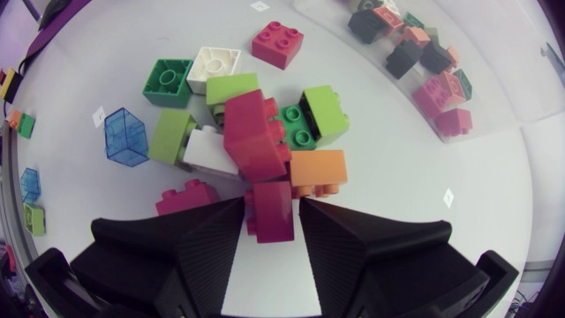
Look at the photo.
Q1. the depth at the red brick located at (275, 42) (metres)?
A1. 0.141m

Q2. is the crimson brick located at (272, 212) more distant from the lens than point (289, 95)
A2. no

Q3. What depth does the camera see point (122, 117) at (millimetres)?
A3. 103mm

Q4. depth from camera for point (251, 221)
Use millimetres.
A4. 98mm

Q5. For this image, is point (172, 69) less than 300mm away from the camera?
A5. yes

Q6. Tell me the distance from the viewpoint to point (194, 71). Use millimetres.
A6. 125mm

